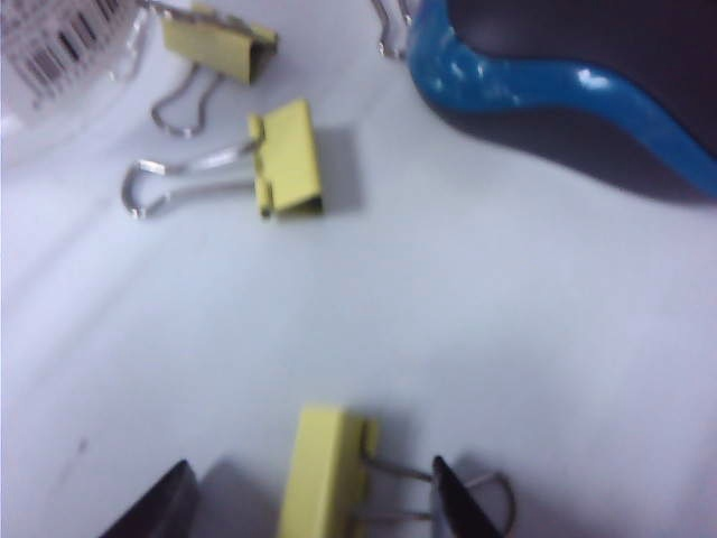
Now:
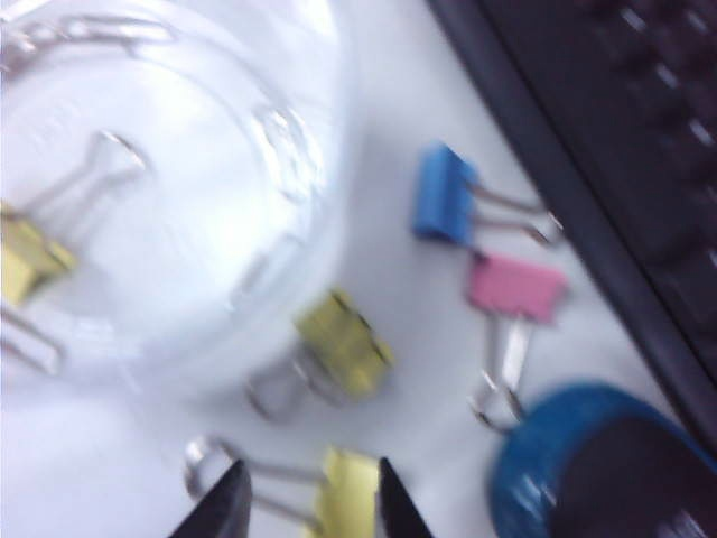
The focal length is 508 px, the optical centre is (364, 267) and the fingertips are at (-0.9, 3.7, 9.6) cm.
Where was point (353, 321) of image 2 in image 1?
[212, 26]
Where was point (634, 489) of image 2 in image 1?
out of view
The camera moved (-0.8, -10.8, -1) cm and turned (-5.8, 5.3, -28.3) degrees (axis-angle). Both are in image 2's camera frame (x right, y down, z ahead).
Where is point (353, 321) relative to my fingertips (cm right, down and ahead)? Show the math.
Same point in image 1: (212, 26)
Lens distortion: small
Without the rotation = (212, 26) rotated by (5.8, -5.3, 28.3) degrees = (309, -105)
Parallax in y = -105 − 321 = -426 px
Pixels from centre = -105 − 267 = -372 px
Depth = (focal length × move down − pixels from centre × move ahead) / parallax = (508 × (-10.8) − (-372) × (-1)) / (-426) = (-5486.4 − 372) / (-426) = -5858.4 / (-426) = 13.8 cm
Right of the camera = (x − centre x) × depth / focal length = (353 − 364) × 13.8 / 508 = -0.3 cm
Down from the camera = (y − centre y) × depth / focal length = (321 − 267) × 13.8 / 508 = 1.5 cm
Offset = (right, down, depth) − fingertips = (-0.3, 1.5, 13.8) − (-0.9, 3.7, 9.6) = (0.6, -2.2, 4.2) cm
Between the fingers? no
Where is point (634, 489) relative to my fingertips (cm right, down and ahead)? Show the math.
Same point in image 1: out of view, so can't triangulate
Depth by eye ≈ 11.8 cm
Right of the camera = (x − centre x) × depth / focal length = (634 − 364) × 11.8 / 508 = 6.3 cm
Down from the camera = (y − centre y) × depth / focal length = (489 − 267) × 11.8 / 508 = 5.2 cm
Offset = (right, down, depth) − fingertips = (6.3, 5.2, 11.8) − (-0.9, 3.7, 9.6) = (7.2, 1.5, 2.2) cm
Between the fingers? no
